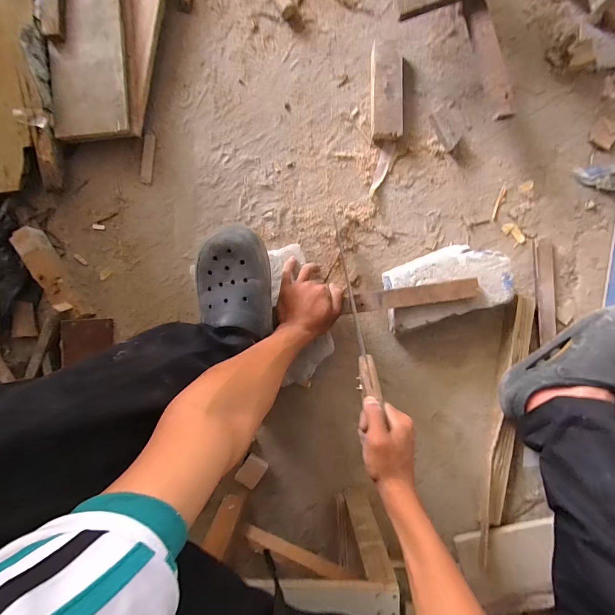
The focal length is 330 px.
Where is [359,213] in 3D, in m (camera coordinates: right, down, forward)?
(0.098, -0.179, 0.633)

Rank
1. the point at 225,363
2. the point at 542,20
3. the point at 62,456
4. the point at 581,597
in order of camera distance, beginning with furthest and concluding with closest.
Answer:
the point at 542,20 > the point at 581,597 > the point at 225,363 > the point at 62,456

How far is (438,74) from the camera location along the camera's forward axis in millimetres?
621

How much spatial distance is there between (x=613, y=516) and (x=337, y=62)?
833 mm

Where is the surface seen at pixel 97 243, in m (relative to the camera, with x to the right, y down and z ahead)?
(-0.415, -0.127, 0.656)

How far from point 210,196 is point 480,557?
83.9cm

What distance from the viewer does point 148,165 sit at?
25.64 inches

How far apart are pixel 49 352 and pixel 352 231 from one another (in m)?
0.602

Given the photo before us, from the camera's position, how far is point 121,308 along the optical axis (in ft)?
2.175

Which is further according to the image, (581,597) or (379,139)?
(379,139)

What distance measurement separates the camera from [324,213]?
2.093ft

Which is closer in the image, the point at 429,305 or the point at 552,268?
the point at 429,305

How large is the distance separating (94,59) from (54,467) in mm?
708

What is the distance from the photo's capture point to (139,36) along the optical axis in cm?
60.8

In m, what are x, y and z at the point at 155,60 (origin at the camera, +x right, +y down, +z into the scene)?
(-0.290, -0.471, 0.633)

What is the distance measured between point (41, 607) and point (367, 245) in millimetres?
600

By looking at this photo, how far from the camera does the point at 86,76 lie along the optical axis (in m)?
0.605

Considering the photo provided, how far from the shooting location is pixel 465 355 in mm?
652

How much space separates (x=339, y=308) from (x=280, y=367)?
0.555 ft

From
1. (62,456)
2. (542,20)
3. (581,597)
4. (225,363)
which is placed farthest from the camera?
(542,20)

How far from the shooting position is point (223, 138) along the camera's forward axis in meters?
0.643

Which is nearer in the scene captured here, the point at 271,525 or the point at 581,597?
the point at 581,597

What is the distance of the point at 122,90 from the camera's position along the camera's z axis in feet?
1.973
